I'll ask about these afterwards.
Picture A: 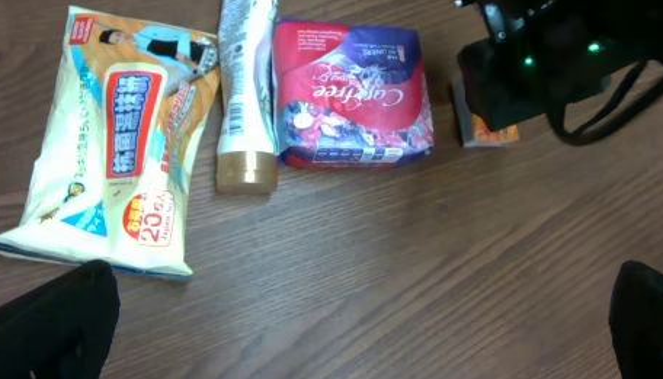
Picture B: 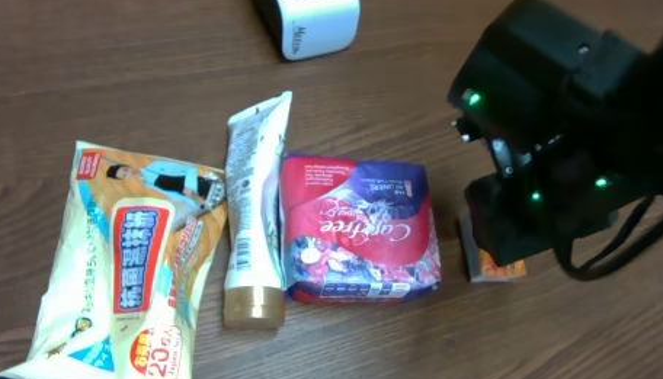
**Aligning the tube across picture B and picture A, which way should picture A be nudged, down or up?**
down

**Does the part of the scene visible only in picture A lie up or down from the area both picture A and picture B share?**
down

